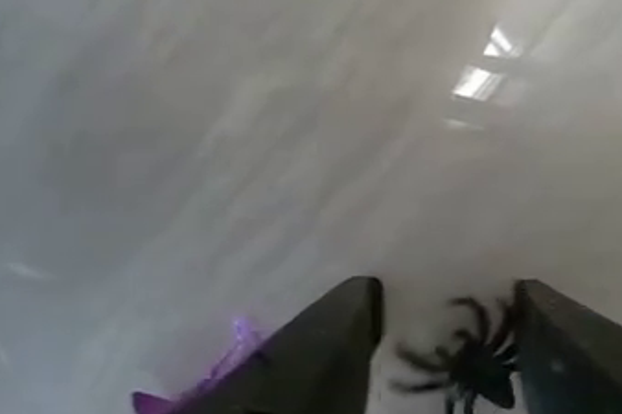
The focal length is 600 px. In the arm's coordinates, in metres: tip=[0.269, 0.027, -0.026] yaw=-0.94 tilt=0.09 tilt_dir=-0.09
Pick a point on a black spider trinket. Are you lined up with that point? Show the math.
Black spider trinket: pixel (464, 370)
Where the gripper would land: (441, 304)
Gap right in the picture ≈ 0.001 m
Gap up in the picture ≈ -0.002 m
Picture right, in the arm's axes = (cos(yaw), sin(yaw)) = (cos(-0.94), sin(-0.94)) = (0.590, -0.808)
Picture up, in the arm's axes = (-sin(yaw), cos(yaw)) = (0.808, 0.590)
Move = gap right × picture right + gap up × picture up = 0.001 × (0.590, -0.808) + (-0.002) × (0.808, 0.590) = (-0.001, -0.002) m
New position = tip + move = (0.269, 0.027) + (-0.001, -0.002) = (0.268, 0.025) m
Length of the move = √((-0.001)² + (-0.002)²) = 0.002 m
Lined up (within 0.02 m)? 0.002 < 0.02, so yes
